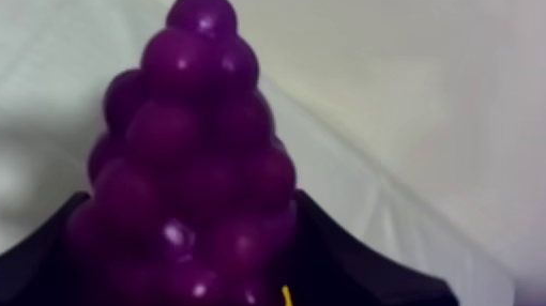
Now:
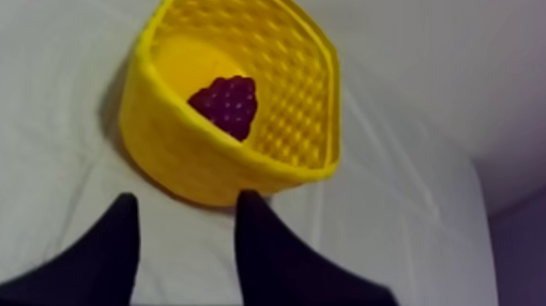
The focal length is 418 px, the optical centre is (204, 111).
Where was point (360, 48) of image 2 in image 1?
[431, 190]
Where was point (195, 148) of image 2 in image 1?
out of view
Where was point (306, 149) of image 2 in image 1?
out of view
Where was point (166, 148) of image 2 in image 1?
out of view
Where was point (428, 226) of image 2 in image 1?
out of view
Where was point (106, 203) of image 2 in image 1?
out of view
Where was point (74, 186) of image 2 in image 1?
out of view
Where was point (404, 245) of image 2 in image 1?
out of view
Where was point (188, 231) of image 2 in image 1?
out of view
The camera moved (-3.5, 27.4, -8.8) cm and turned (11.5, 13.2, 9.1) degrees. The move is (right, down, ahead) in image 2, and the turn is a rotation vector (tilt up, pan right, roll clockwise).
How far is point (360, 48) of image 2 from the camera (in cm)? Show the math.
In image 1: (431, 190)
Lens distortion: too large to triangulate
Depth by eye ~ 63.1 cm
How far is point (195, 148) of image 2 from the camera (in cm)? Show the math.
In image 1: out of view, so can't triangulate
Depth by eye ~ 27.3 cm
